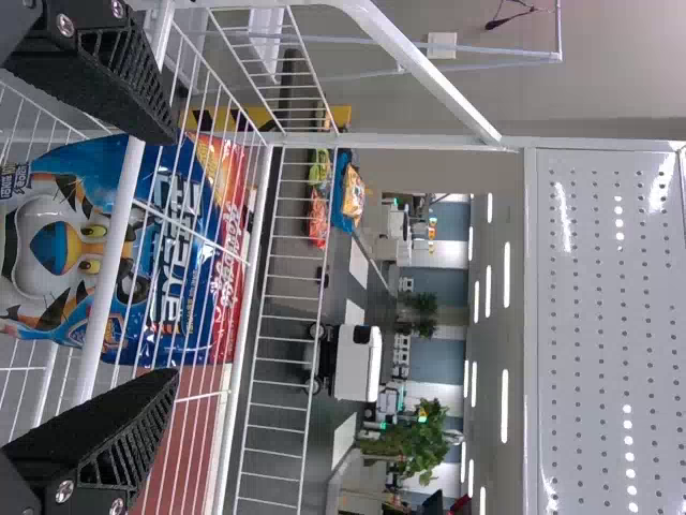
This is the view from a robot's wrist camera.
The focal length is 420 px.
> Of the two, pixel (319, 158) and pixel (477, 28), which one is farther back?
Pixel (477, 28)
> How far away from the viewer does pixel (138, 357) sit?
45.1 cm
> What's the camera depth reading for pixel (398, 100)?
174.3 cm
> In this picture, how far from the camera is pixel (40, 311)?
43.2 cm
